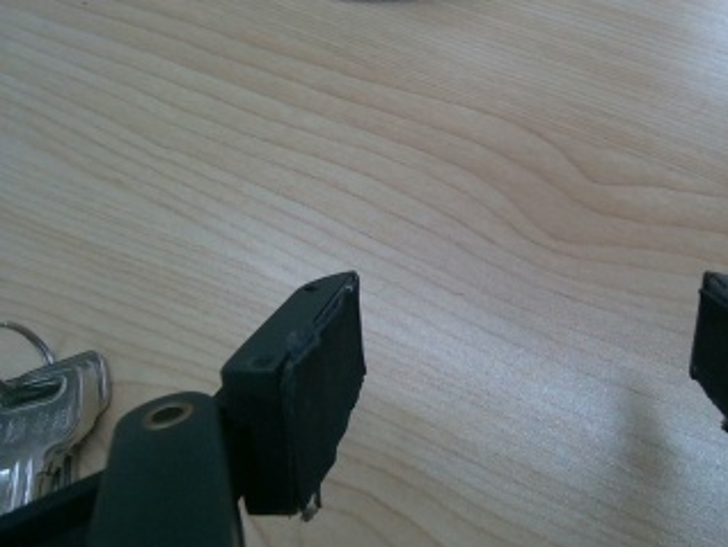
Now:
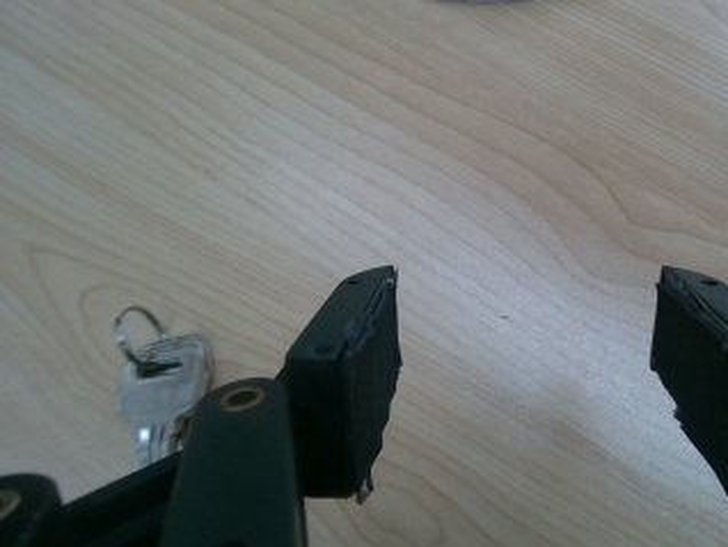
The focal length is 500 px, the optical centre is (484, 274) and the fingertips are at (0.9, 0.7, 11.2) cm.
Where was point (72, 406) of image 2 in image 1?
out of view
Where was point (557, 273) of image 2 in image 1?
[515, 241]
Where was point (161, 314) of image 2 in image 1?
[50, 336]
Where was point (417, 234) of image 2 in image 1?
[353, 218]
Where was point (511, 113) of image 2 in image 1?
[450, 92]
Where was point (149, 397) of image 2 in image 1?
[17, 428]
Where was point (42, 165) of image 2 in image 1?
out of view
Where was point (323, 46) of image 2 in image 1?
[249, 53]
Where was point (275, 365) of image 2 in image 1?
[192, 379]
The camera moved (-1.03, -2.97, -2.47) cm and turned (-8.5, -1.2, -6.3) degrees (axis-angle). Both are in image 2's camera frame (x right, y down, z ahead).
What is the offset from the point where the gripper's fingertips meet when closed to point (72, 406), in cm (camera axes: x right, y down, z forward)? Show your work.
Same point in image 1: out of view, so can't triangulate
Estimated depth ≈ 15.5 cm
Right of the camera ≈ -12.9 cm
Down from the camera ≈ 4.2 cm
Offset = (right, down, depth) - fingertips = (-12.9, 4.2, 15.5) - (0.9, 0.7, 11.2) = (-13.8, 3.5, 4.3) cm
Between the fingers? no
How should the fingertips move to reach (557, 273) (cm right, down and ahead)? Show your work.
Same point in image 1: (515, 241)
Lens distortion: small
With the camera's turn undone = (515, 241) rotated by (8.5, 1.2, 6.3) degrees = (534, 170)
Parallax in y = 170 - 273 = -103 px
Pixels from centre = 170 - 274 = -104 px
Depth = (focal length × move down - pixels from centre × move ahead) / parallax = (500 × (-2.97) - (-104) × (-2.47)) / (-103) = (-1485 - 256.88) / (-103) = -1741.88 / (-103) = 16.9 cm
Right of the camera = (x - centre x) × depth / focal length = (557 - 484) × 16.9 / 500 = 2.5 cm
Down from the camera = (y - centre y) × depth / focal length = (273 - 274) × 16.9 / 500 = 0.0 cm
Offset = (right, down, depth) - fingertips = (2.5, 0.0, 16.9) - (0.9, 0.7, 11.2) = (1.6, -0.7, 5.7) cm
Between the fingers? no
